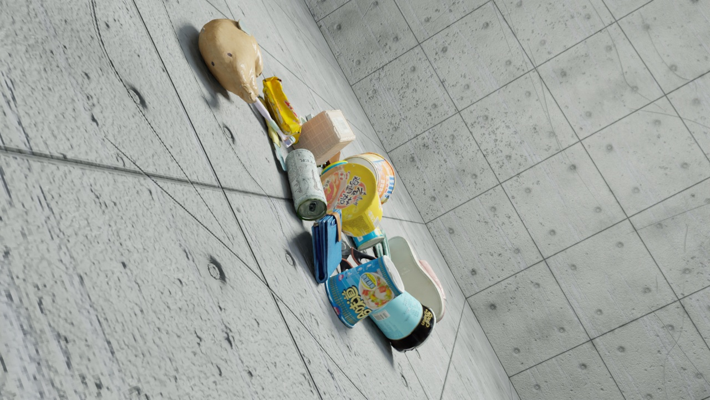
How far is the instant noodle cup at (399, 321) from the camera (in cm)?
99.9
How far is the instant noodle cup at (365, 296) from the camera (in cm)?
86.4
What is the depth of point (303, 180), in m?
0.918
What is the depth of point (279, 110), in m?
1.033
